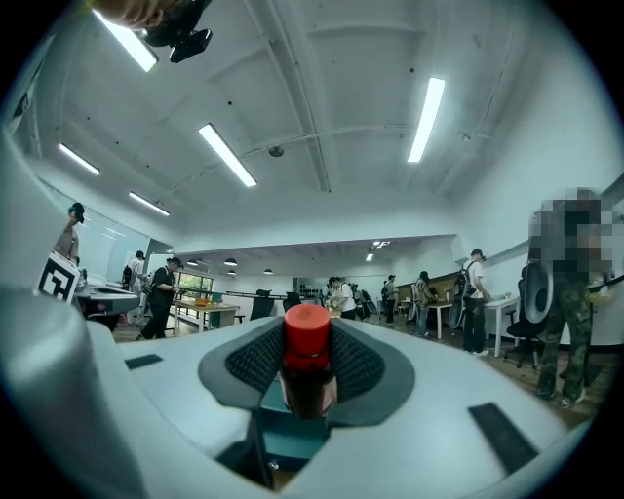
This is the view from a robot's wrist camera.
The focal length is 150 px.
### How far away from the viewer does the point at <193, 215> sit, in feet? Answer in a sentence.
In camera coordinates, the point at <193, 215> has a depth of 14.6 feet.

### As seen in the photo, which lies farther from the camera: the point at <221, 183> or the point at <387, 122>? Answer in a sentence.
Between the point at <221, 183> and the point at <387, 122>, the one lying at greater depth is the point at <221, 183>.

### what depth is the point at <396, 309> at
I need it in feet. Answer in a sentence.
The distance between the lens and the point at <396, 309> is 18.7 feet.

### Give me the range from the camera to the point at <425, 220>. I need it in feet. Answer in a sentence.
From the lens, the point at <425, 220> is about 8.3 feet away.

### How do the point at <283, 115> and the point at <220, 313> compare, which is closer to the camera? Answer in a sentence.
From the camera's viewpoint, the closer of the point at <283, 115> and the point at <220, 313> is the point at <283, 115>.

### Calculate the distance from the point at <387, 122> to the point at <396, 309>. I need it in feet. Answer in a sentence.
Taking depth into account, the point at <387, 122> and the point at <396, 309> are 22.0 feet apart.

